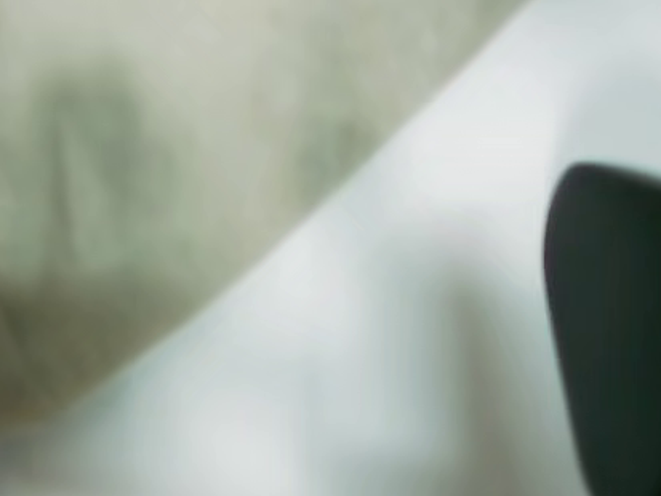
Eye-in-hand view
The surface at (77, 189) — depth? Give it in centimetres. Leave out the unit.

16.0

Q: distance between the surface at (77, 189) and the surface at (101, 351)? Give it in centimetres. Leave out the unit.

3.1

Looking at this photo, what's the depth of the surface at (244, 364)? Give it in centimetres. Leave out the unit.

15.5

What depth does the camera see the surface at (245, 232) at? Give it in centimetres. Leave out the unit.

15.3

